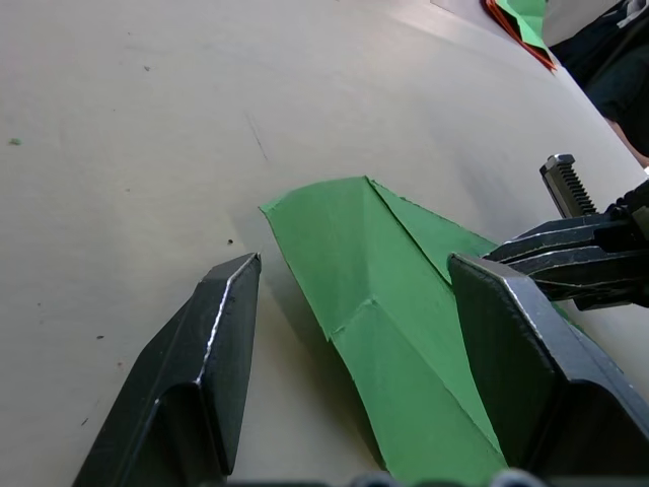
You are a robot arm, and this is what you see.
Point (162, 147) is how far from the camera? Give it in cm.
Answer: 13.0 centimetres or so.
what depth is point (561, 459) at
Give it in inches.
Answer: 2.5 inches.
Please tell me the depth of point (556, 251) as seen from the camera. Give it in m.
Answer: Approximately 0.164 metres.
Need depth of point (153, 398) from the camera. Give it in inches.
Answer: Roughly 2.3 inches from the viewpoint.
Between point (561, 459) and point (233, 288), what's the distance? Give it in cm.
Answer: Approximately 6.3 centimetres.
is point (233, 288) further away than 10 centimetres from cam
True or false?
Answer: False.
